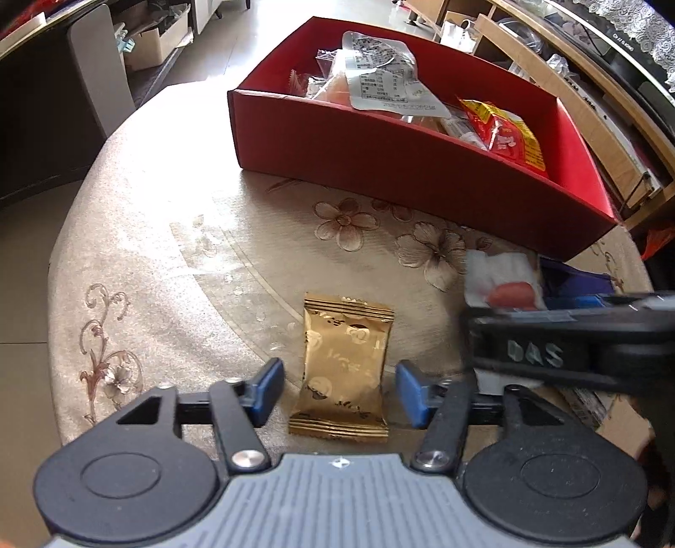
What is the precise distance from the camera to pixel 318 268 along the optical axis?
0.183 m

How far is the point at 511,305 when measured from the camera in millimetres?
168

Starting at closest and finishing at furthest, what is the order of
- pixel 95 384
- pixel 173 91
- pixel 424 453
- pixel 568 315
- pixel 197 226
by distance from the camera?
1. pixel 424 453
2. pixel 568 315
3. pixel 95 384
4. pixel 197 226
5. pixel 173 91

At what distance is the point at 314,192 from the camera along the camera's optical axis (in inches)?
8.01

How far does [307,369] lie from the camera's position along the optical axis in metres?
0.144

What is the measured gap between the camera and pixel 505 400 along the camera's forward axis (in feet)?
0.280

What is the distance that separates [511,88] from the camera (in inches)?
9.26

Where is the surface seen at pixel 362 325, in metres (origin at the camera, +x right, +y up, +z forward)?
(0.011, -0.016, 0.152)

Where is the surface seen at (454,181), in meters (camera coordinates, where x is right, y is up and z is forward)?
(0.070, 0.068, 0.174)

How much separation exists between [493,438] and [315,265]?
148 mm

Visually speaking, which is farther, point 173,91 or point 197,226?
point 173,91

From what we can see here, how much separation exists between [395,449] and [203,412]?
0.335ft

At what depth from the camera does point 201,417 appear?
0.294 ft

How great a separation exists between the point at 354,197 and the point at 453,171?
69mm

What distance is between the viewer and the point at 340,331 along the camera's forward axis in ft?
0.493

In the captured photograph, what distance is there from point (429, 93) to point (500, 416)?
0.576 ft

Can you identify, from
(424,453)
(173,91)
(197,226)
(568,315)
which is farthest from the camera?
(173,91)

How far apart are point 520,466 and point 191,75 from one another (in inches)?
40.31

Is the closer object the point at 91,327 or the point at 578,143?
the point at 91,327

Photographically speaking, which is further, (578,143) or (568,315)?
(578,143)

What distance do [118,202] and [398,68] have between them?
21.1cm

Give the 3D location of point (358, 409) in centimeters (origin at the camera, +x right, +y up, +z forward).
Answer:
(0.8, -5.4, 14.0)

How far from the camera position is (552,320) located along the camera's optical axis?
0.325ft
